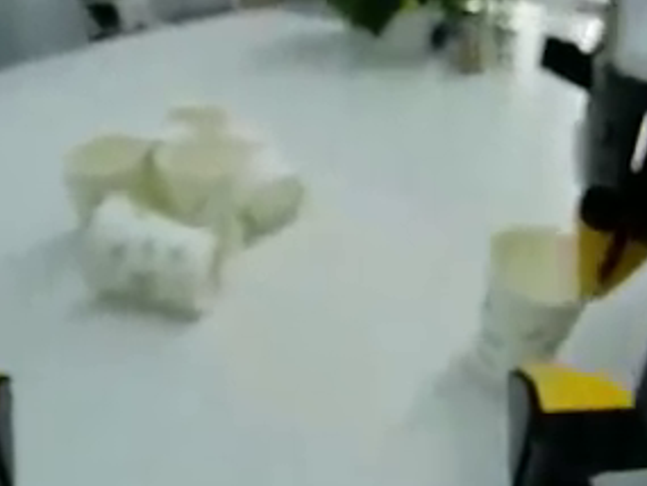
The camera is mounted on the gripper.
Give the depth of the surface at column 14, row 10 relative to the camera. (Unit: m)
~0.863 metres
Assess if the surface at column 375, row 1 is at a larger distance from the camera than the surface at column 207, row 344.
Yes
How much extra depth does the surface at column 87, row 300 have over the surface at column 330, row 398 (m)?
~0.050 metres
